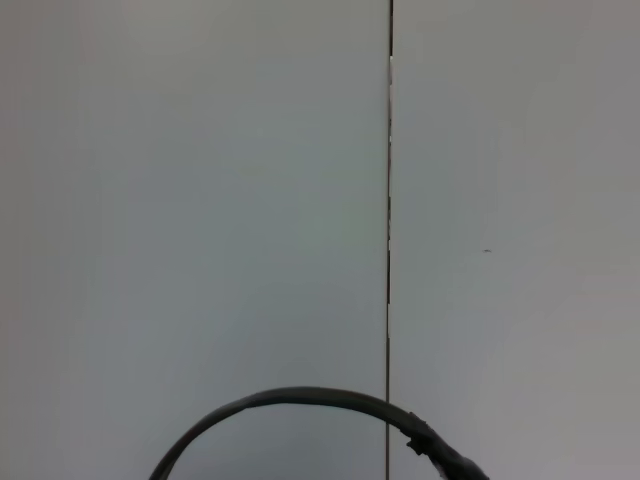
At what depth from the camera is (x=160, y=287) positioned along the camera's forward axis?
19.51 inches

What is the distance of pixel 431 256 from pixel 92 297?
0.918 ft

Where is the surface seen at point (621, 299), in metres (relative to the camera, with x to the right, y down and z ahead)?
(0.213, 0.042, 0.442)

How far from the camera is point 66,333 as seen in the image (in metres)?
0.509

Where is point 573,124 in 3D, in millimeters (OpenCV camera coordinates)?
(180, -86, 446)

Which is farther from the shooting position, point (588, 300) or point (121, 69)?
point (121, 69)

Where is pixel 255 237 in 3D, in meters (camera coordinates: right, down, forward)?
(-0.057, -0.003, 0.483)

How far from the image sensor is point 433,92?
461 millimetres

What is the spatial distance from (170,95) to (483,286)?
0.292 m

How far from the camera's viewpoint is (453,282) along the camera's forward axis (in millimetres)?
458

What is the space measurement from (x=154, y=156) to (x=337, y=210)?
15.8cm

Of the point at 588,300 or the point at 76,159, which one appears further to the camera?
the point at 76,159

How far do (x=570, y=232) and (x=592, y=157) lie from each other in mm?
57

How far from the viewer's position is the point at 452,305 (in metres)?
0.458

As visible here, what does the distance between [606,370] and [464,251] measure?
131 mm

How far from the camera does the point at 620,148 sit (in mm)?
443

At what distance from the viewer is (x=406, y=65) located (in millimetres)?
465

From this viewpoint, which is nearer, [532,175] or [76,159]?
[532,175]

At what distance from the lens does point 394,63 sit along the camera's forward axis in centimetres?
46.6

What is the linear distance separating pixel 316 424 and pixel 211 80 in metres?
0.286

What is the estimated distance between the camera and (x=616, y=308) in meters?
0.442
